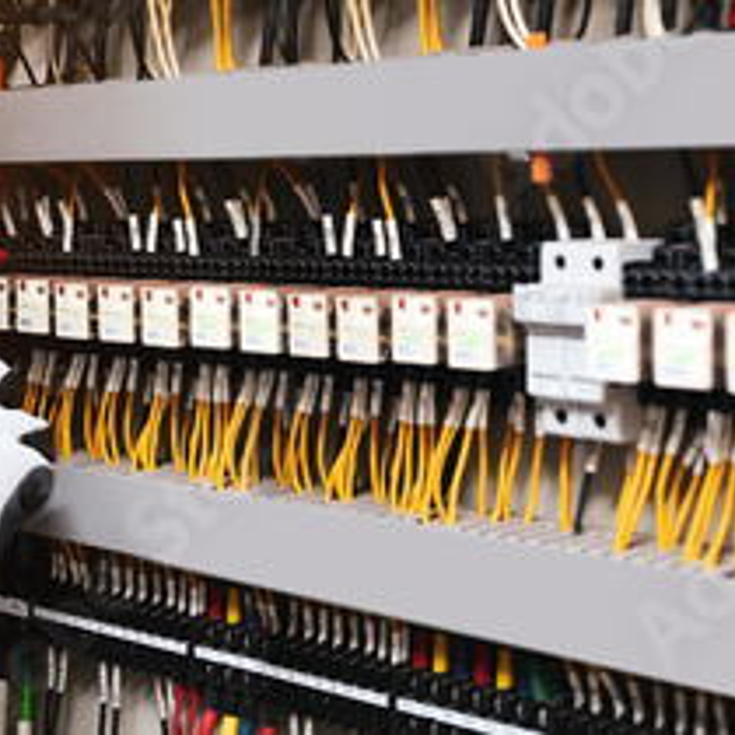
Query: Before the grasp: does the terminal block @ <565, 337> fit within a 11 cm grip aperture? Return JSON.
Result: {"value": true}
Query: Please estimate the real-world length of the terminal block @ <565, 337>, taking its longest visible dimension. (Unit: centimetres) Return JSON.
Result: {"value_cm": 10.9}
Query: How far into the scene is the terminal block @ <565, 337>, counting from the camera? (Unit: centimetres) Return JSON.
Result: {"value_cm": 118.3}
